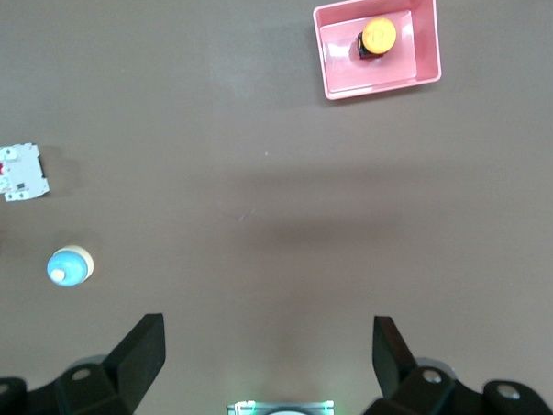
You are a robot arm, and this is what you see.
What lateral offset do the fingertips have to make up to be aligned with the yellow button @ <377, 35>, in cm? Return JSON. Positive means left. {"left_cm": -10.9}
